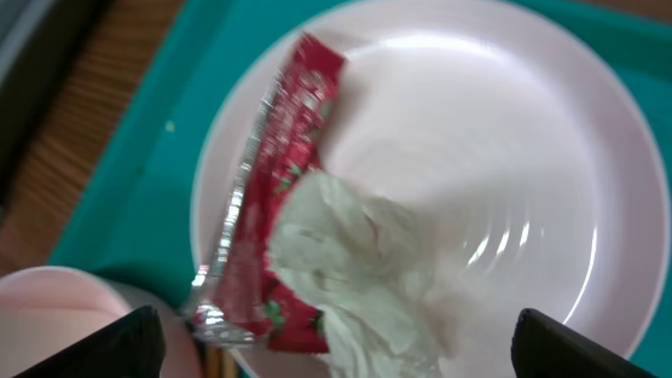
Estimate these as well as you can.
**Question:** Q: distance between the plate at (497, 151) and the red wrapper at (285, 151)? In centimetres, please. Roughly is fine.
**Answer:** about 9 centimetres

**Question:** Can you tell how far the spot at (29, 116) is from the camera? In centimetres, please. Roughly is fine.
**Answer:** about 24 centimetres

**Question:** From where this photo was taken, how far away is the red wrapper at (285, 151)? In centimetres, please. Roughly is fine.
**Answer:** about 17 centimetres

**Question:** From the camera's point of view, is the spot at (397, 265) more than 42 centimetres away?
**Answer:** no

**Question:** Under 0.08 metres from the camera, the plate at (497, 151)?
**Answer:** no

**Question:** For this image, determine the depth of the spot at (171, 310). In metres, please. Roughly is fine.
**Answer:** about 0.19 metres

